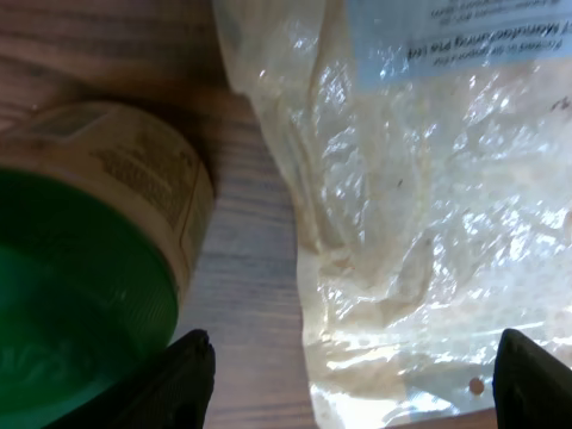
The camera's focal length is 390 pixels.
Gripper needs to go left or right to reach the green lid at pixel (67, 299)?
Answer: left
